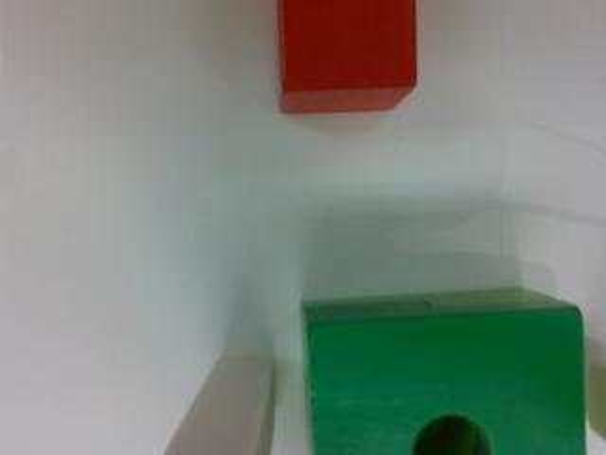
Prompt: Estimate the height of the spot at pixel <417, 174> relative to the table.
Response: 0.0 cm.

